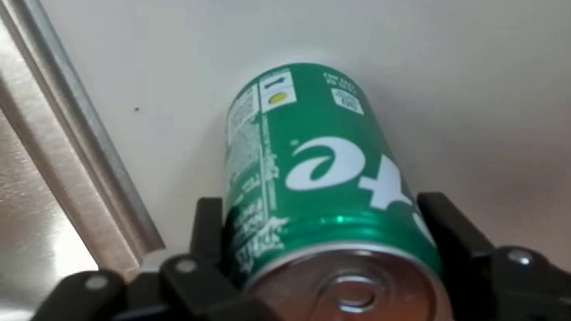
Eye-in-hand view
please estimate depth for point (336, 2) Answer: 8.0 in
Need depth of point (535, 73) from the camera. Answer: 8.8 in
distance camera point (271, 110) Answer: 7.1 in
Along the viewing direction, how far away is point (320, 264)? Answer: 5.1 in
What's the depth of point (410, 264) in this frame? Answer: 5.3 in
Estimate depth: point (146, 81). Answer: 8.4 in
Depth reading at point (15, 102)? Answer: 8.3 in
